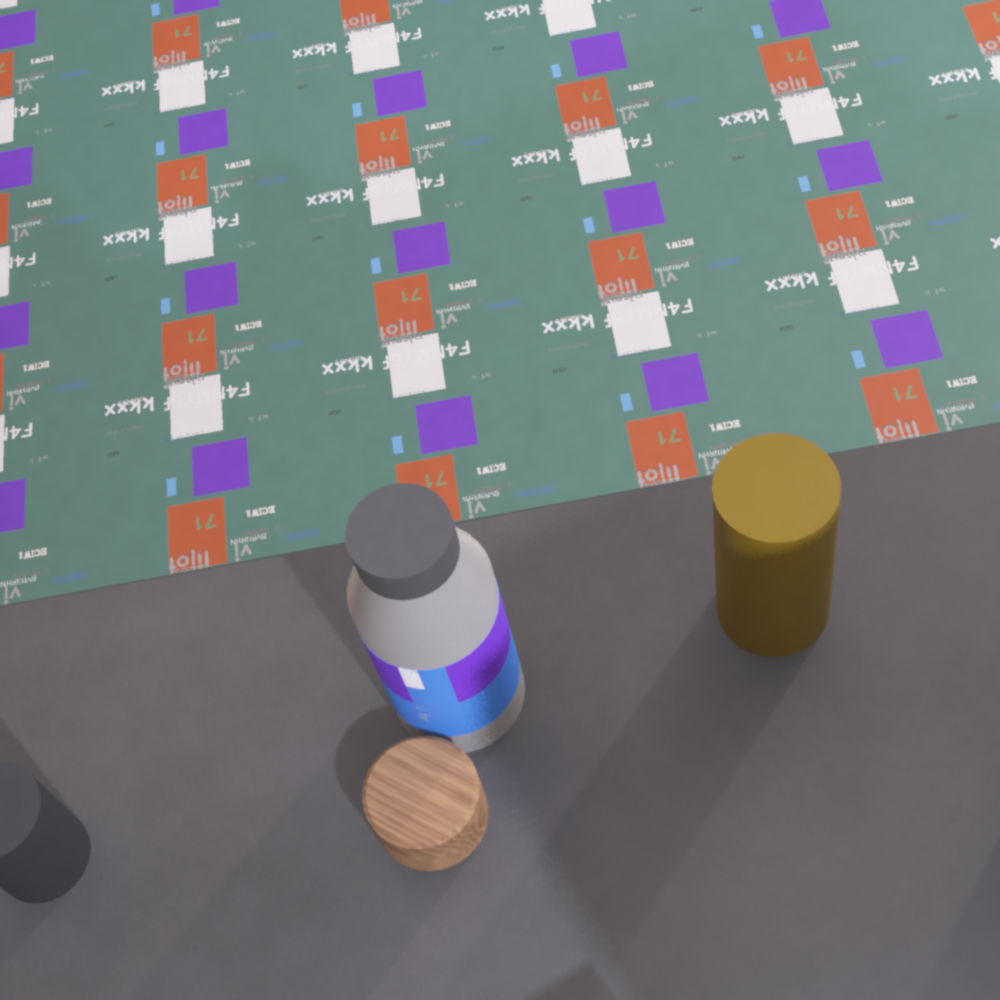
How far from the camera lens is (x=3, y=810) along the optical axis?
491mm

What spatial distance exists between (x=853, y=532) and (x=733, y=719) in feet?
0.261

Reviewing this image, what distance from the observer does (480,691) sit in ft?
1.625

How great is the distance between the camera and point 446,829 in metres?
0.490

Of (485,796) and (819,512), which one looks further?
(485,796)

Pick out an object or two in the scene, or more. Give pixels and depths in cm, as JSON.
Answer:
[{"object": "cylinder", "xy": [775, 542], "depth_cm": 46.4}]

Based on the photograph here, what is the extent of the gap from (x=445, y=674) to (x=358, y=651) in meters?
0.082

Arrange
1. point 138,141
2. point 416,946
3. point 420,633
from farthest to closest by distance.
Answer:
point 138,141
point 416,946
point 420,633

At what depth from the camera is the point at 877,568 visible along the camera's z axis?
0.542m

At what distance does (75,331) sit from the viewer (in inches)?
66.42

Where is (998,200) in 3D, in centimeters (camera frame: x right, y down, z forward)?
(49.5, -29.8, 161.7)

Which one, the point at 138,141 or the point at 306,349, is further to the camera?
the point at 138,141

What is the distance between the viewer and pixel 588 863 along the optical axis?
504 mm

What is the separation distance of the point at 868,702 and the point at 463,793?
0.133 m

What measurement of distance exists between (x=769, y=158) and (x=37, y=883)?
52.57 inches

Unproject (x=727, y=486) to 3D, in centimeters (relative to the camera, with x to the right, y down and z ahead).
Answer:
(6.6, -0.4, 47.5)

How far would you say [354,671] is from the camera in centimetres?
54.8

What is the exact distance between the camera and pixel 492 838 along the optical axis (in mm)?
512
